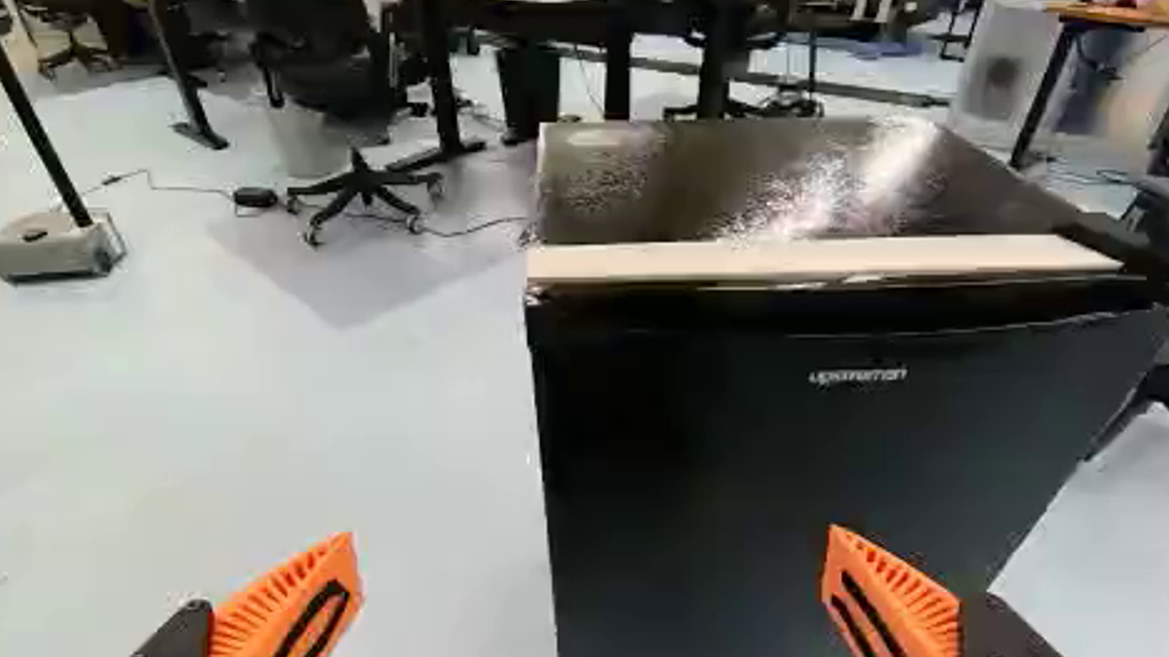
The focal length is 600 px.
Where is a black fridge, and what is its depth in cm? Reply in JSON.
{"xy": [753, 390], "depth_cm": 44.1}
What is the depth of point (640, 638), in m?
0.662
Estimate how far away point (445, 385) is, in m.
1.639
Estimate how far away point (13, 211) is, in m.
2.663
